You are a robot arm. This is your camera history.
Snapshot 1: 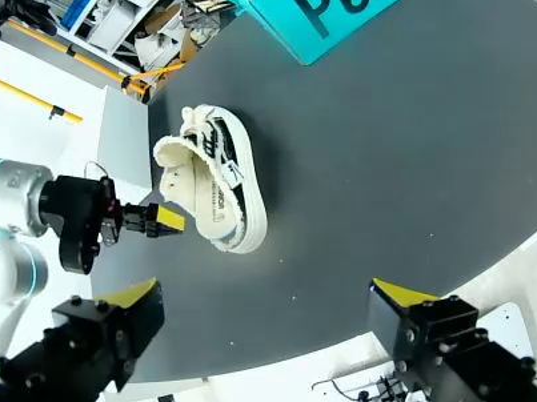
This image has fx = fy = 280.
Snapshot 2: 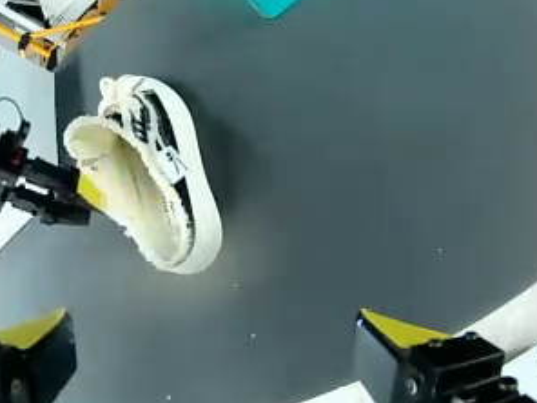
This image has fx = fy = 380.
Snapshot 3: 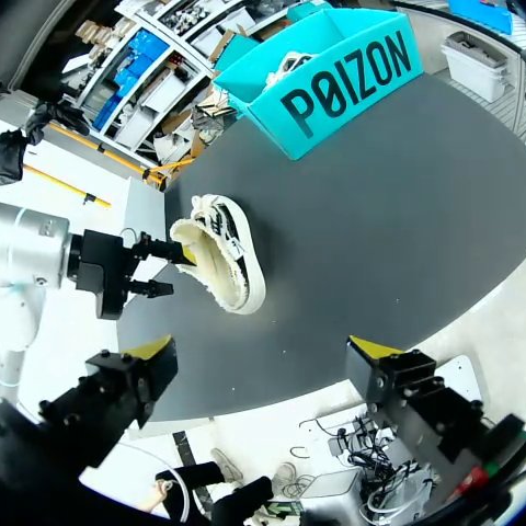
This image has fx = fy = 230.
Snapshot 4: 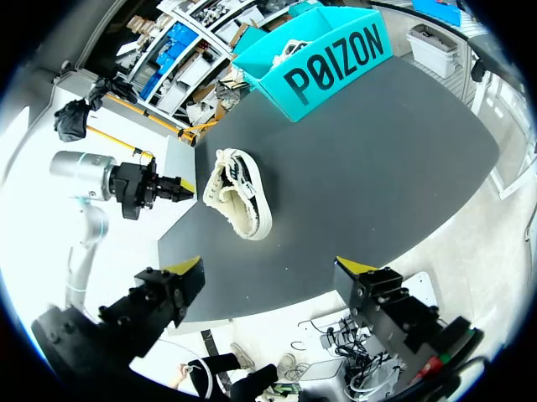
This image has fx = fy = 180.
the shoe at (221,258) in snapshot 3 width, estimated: 13.2 cm.
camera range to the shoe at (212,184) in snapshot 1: 37.4 cm.
